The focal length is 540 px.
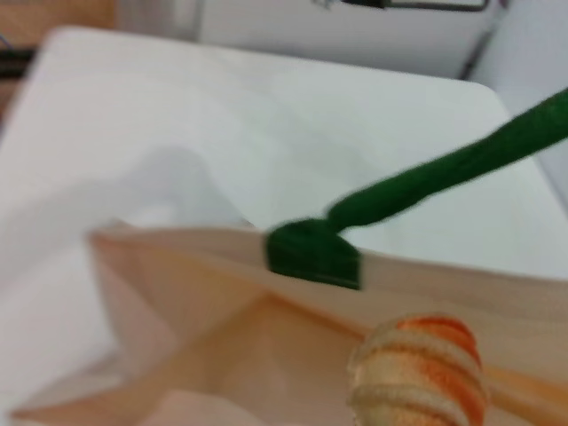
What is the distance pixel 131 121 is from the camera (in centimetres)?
55.7

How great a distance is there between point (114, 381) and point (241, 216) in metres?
0.179

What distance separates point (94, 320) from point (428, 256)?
31.4cm

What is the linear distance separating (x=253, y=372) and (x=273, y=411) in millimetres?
33

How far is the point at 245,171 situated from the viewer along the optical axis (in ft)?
1.768

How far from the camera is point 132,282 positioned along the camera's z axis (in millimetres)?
431

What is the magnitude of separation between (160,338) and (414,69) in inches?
21.26

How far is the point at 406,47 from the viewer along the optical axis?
0.737m

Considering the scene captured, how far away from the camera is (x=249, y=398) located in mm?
404

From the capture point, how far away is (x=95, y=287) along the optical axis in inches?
16.77

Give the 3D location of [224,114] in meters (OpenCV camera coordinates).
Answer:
(-0.073, -0.111, 0.596)

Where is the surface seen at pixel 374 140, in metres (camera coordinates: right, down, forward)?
(0.098, -0.085, 0.622)

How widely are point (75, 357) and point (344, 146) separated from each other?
0.352 m

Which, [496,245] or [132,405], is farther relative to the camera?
[496,245]

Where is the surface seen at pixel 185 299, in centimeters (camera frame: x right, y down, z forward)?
(-8.3, 6.7, 42.4)

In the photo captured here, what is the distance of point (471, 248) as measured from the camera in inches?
21.87

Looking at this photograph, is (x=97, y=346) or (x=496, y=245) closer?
(x=97, y=346)

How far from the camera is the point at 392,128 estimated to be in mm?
646

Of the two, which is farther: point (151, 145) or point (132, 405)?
point (151, 145)

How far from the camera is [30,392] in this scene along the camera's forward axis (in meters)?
0.370

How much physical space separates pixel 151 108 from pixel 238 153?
0.110 m
